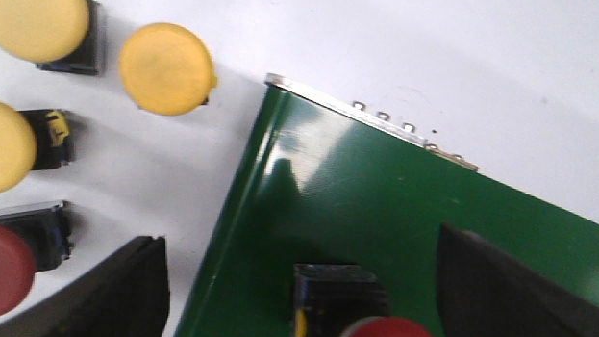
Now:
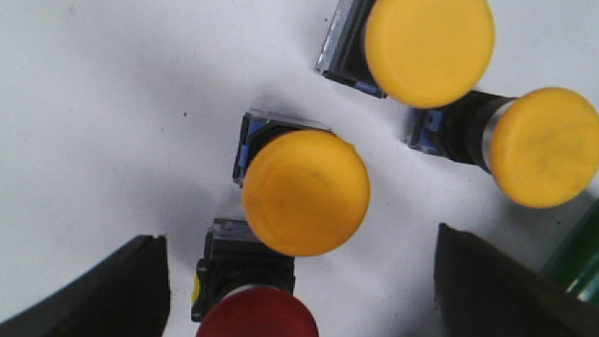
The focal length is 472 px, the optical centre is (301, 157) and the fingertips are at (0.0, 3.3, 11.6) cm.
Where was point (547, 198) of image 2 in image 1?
[175, 104]
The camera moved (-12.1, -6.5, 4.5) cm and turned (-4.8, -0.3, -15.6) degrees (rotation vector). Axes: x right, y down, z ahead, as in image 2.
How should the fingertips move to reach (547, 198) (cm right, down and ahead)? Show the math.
Same point in image 1: (175, 104)
Lens distortion: small
Corrected for the turn = (175, 104) rotated by (4.8, 0.3, 15.6) degrees = (200, 32)
Parallax in x = 200 − 547 = -347 px
Pixels from centre = 200 − 301 = -101 px
Depth = (focal length × move right − pixels from centre × move ahead) ÷ parallax = (472 × (-12.1) − (-101) × 4.5) ÷ (-347) = (-5711.2 − (-454.5)) ÷ (-347) = -5256.7 ÷ (-347) = 15.1 cm
Right of the camera = (x − centre x) × depth ÷ focal length = (547 − 301) × 15.1 ÷ 472 = 7.9 cm
Down from the camera = (y − centre y) × depth ÷ focal length = (198 − 157) × 15.1 ÷ 472 = 1.3 cm
From the fingertips = (right, down, depth) − fingertips = (7.9, 1.3, 15.1) − (0.0, 3.3, 11.6) = (7.9, -2.0, 3.5) cm
Is that point where the fingertips would close? no
